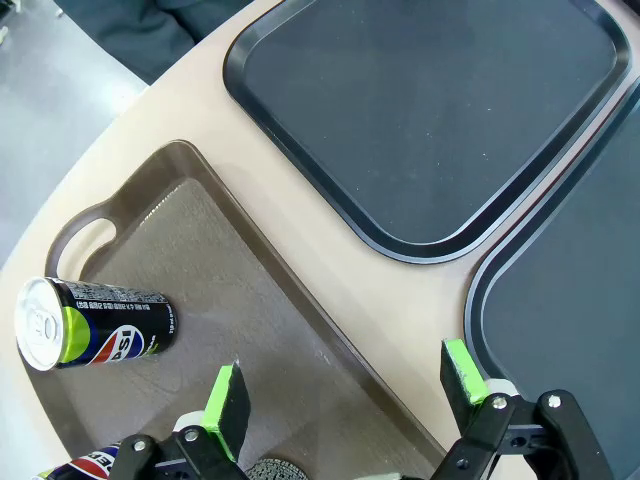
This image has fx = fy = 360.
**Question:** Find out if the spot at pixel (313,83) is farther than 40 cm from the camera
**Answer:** no

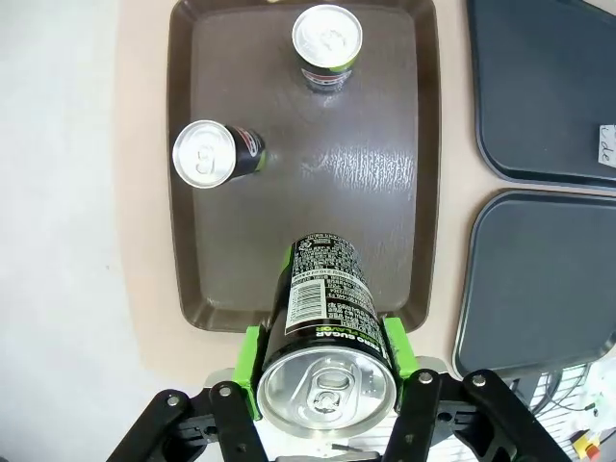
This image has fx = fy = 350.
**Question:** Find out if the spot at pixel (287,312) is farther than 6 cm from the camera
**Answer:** yes

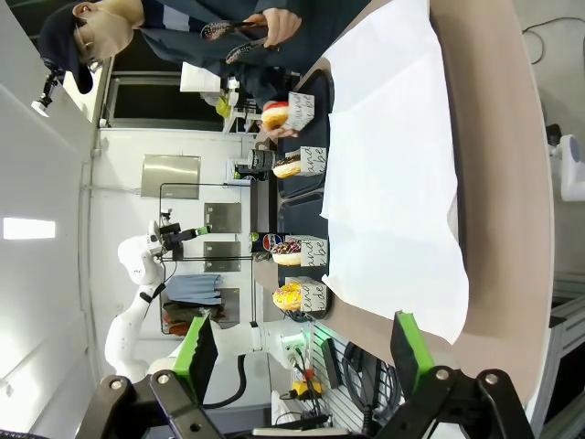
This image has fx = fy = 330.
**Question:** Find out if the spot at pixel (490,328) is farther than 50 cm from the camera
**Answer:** no

